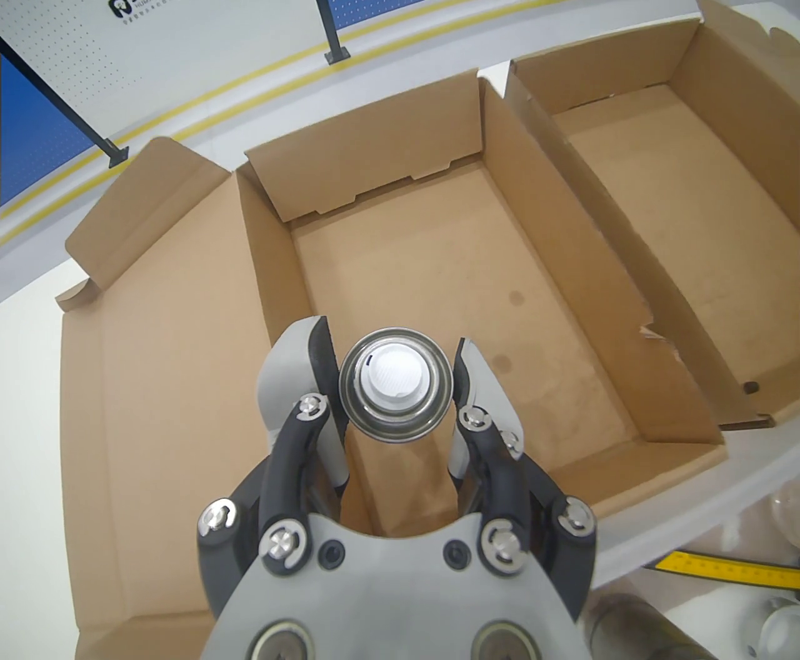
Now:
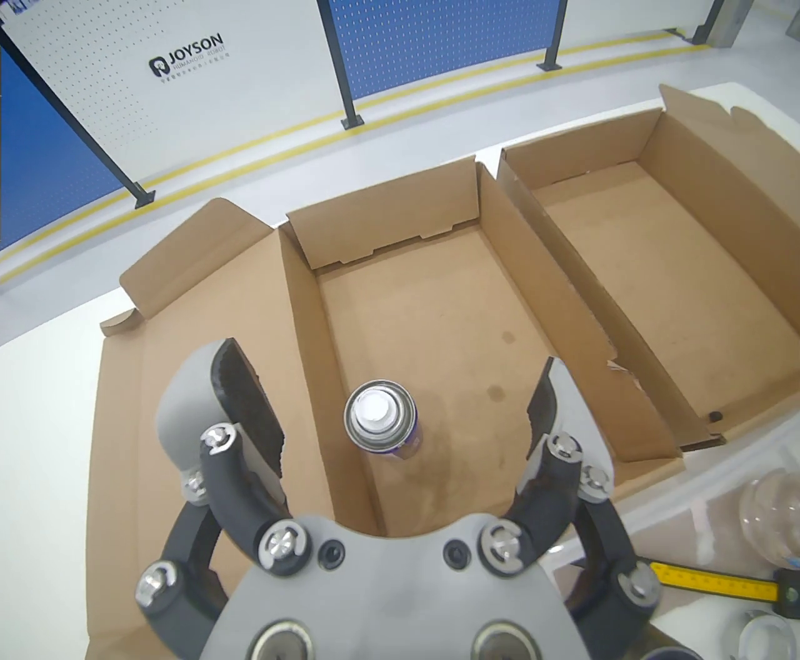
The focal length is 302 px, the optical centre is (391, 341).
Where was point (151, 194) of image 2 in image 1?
[124, 150]
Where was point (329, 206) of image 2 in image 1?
[297, 140]
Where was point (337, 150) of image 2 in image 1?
[321, 88]
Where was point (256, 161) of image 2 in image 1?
[233, 106]
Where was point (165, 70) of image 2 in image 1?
[126, 9]
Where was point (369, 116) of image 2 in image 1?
[356, 48]
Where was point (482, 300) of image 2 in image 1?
[486, 254]
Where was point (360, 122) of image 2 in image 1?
[345, 55]
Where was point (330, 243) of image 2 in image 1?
[303, 189]
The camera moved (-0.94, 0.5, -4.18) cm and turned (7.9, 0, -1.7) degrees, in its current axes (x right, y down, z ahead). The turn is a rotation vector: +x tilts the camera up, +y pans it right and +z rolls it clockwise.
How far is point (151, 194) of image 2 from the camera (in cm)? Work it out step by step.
In image 1: (124, 150)
Lens distortion: too large to triangulate
Depth by eye: about 186.2 cm
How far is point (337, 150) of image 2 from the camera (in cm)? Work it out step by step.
In image 1: (321, 88)
Lens distortion: too large to triangulate
Depth by eye: about 181.1 cm
